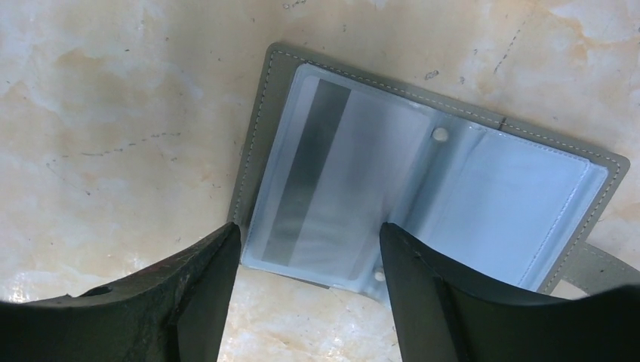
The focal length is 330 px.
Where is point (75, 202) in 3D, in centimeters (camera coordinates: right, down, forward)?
(-12.1, 1.0, 15.9)

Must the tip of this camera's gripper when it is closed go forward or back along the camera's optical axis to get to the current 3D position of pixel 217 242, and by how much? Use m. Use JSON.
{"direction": "back", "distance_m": 0.034}

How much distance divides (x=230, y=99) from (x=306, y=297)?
0.11 meters

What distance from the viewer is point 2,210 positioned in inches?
6.35

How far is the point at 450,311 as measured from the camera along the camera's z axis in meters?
0.07

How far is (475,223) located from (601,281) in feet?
0.25

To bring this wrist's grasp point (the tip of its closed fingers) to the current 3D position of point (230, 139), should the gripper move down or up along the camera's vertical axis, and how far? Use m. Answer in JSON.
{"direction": "up", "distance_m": 0.040}

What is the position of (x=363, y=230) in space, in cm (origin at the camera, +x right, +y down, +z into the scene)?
(2.1, 2.3, 15.7)

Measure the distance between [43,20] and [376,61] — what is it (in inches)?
5.46

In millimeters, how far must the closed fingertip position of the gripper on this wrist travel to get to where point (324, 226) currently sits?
10

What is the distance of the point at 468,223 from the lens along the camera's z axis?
0.15 metres

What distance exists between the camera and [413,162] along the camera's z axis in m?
0.15

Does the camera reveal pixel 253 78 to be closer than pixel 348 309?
Yes

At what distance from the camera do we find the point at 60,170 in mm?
154

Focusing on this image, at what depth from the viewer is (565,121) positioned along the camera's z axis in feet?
0.46

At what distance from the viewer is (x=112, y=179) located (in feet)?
0.51

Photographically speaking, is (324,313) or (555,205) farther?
(324,313)

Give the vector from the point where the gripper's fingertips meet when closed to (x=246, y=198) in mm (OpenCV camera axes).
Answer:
(-31, -13, 6)

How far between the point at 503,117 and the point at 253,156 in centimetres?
11.1

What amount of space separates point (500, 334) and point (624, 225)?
0.502 ft

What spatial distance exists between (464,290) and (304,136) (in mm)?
93

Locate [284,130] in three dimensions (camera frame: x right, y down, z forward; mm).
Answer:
(-16, -23, 144)

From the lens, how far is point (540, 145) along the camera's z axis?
0.14 metres

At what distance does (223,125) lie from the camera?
0.14 m
